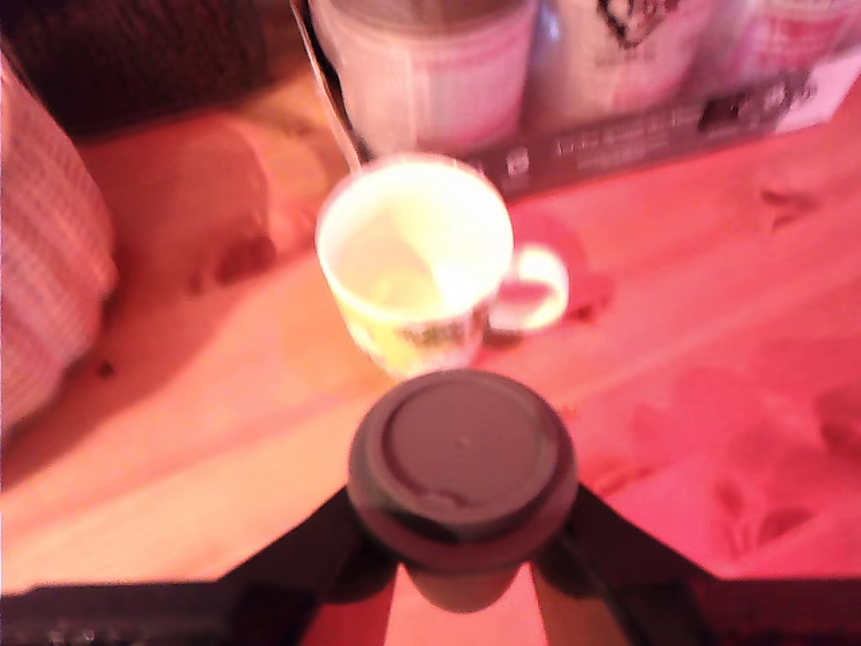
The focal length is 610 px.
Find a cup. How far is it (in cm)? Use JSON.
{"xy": [417, 252], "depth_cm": 31.2}
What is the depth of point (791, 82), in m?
0.347
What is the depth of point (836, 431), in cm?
29.6
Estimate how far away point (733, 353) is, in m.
0.316
